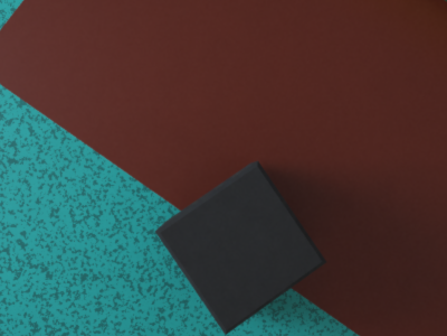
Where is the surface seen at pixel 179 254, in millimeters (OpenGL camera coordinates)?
(-16, -31, -204)

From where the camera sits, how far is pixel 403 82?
25.2 cm

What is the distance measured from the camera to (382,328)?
0.250m

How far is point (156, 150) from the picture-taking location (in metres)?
0.250

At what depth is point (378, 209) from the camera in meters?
0.251

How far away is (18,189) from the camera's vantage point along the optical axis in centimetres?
24.9

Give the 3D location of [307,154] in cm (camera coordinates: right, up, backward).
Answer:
(3.9, 0.6, -25.1)

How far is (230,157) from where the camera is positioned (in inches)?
9.85

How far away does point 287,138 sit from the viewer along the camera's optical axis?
25.1 centimetres

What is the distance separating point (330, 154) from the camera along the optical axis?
251mm
